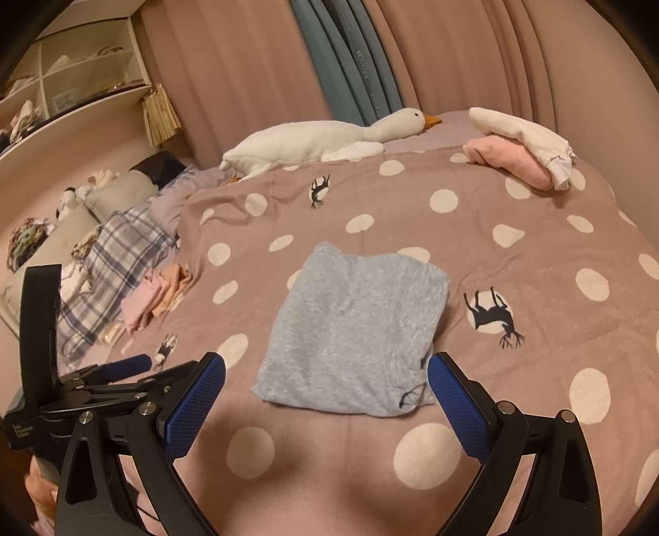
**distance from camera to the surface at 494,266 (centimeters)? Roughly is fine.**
34 centimeters

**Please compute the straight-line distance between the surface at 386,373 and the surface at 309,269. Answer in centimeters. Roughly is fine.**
20 centimeters

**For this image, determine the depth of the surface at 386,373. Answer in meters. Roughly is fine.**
0.23 meters

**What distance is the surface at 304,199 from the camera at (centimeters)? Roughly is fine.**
67 centimeters

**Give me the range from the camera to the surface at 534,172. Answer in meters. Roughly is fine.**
0.37 meters

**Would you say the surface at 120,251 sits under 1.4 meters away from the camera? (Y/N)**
Y

